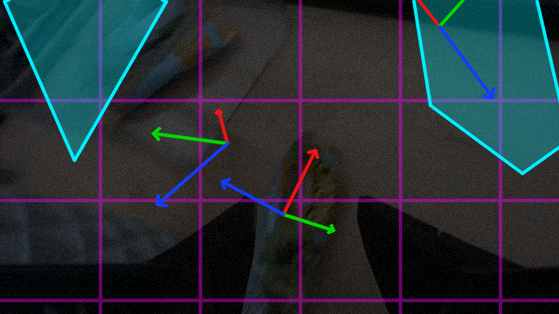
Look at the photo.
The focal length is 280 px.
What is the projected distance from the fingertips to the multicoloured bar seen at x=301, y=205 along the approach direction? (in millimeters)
27
